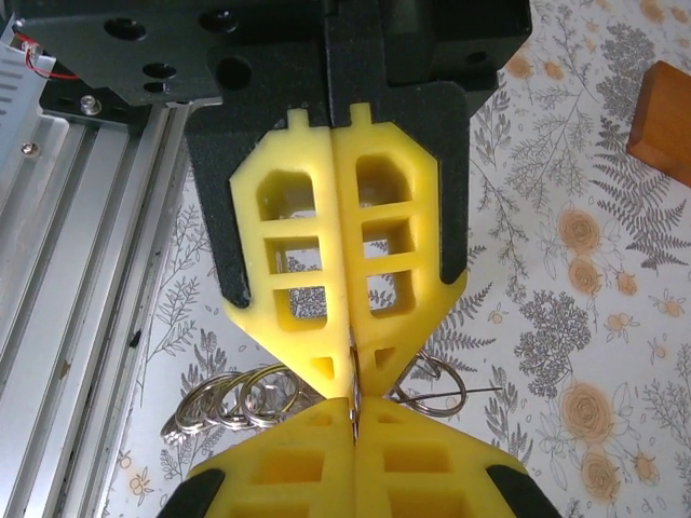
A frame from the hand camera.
* **line length point 416,25 to point 12,327 (m):** 0.29
* **point 391,177 ↔ point 484,146 distance (m):** 0.31
* **point 366,62 depth value (m):** 0.08
* **point 391,177 depth (m):** 0.09
* **depth reading for point 150,458 (m):** 0.24
* **camera depth of point 416,25 (m):** 0.08
